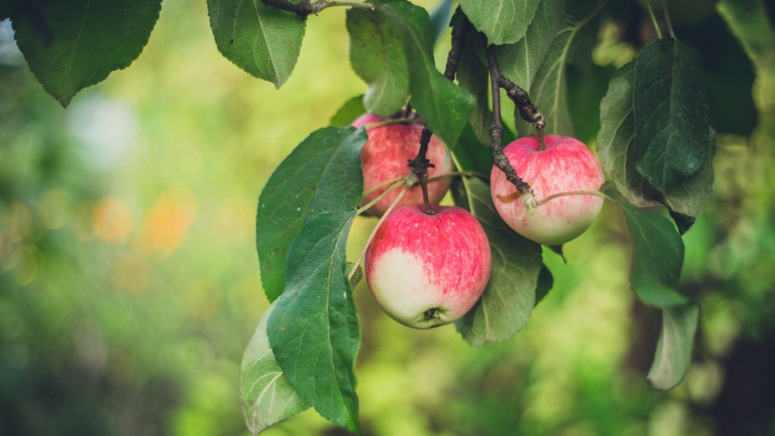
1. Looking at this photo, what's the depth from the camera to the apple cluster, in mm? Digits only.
345
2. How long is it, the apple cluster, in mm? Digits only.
122
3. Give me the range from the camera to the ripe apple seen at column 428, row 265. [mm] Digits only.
339
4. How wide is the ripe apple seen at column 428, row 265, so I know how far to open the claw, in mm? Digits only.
60
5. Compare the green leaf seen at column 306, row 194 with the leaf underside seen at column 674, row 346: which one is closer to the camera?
leaf underside
